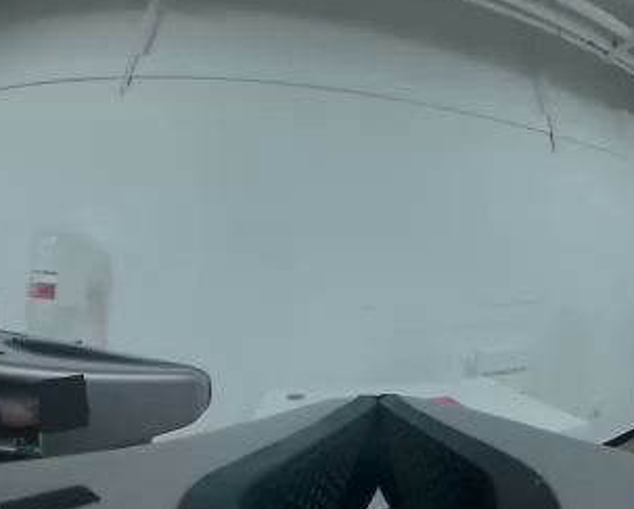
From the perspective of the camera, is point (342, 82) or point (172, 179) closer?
point (172, 179)

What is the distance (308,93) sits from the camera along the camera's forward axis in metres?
1.477

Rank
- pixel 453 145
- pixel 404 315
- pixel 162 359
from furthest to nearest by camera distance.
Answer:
pixel 453 145 → pixel 404 315 → pixel 162 359

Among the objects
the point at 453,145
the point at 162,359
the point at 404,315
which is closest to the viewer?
the point at 162,359

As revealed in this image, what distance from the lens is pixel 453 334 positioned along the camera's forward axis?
54.83 inches

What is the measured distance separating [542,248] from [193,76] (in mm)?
2087

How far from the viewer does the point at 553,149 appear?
1.622 m

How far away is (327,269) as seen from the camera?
1.374m

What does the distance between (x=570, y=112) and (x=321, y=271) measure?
7.015 ft

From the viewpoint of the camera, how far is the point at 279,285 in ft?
4.403

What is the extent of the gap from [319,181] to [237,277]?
54.8 cm

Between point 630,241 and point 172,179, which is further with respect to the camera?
point 630,241

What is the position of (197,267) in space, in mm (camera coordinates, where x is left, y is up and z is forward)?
(492, -53, 1315)

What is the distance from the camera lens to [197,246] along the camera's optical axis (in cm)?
132.5

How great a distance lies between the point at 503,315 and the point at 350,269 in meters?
0.846

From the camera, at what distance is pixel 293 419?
92 mm

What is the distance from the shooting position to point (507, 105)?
1623 mm

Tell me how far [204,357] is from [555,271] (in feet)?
6.137

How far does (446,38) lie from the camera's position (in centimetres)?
165.3

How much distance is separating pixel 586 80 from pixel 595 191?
1.091 m

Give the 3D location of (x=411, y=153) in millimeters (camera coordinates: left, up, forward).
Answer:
(-463, 511, 1493)

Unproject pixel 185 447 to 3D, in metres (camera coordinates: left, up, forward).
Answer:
(0.036, -0.049, 0.076)
